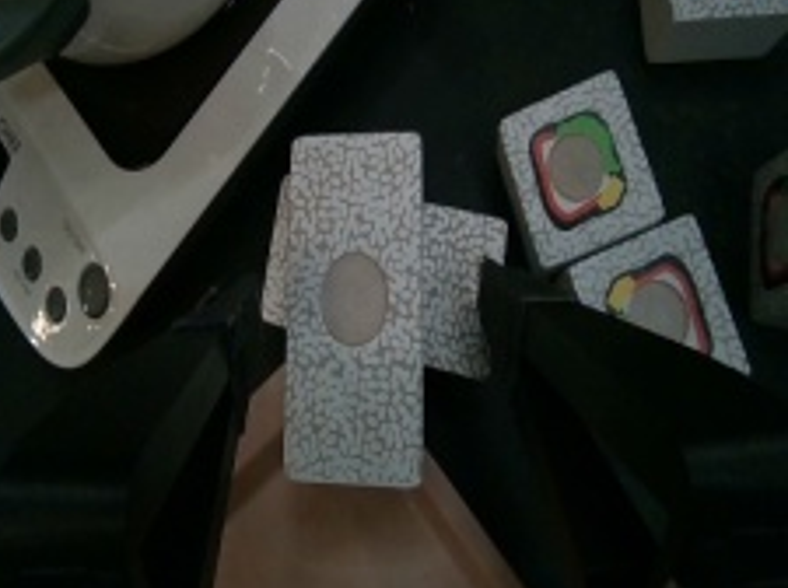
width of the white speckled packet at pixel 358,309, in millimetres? roughly 37 millimetres
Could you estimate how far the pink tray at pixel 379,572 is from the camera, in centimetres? roughly 16.8 centimetres
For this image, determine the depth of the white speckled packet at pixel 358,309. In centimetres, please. roughly 15.4 centimetres
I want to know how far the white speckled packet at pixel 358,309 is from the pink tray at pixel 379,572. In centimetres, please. roughly 6.4 centimetres
